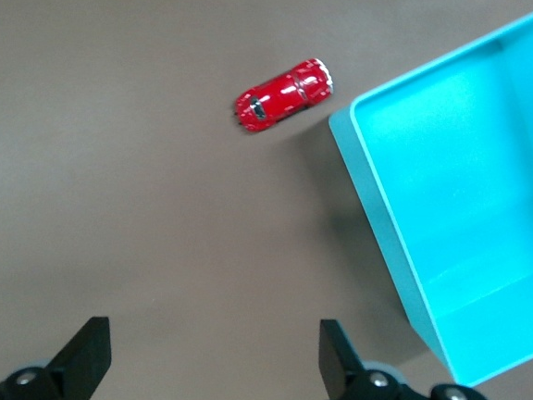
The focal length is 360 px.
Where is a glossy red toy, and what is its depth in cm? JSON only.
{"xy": [304, 86], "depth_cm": 38.6}
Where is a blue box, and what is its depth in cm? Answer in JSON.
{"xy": [438, 143], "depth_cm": 42.8}
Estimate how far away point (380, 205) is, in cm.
35.2
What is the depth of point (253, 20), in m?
0.393
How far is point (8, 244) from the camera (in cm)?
41.4
